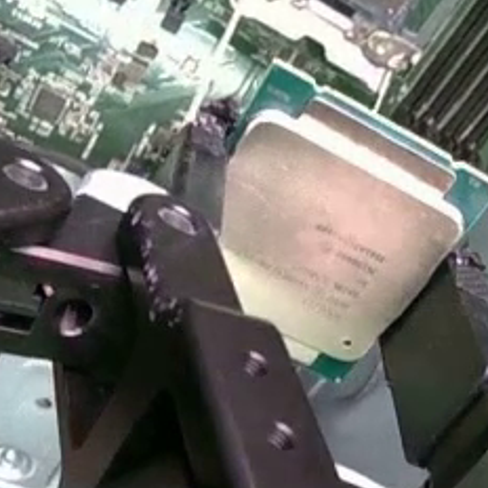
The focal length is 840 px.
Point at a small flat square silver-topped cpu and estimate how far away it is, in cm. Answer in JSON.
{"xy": [335, 251], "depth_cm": 14.7}
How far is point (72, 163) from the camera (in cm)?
32.9
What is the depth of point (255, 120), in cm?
13.5
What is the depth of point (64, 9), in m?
0.301
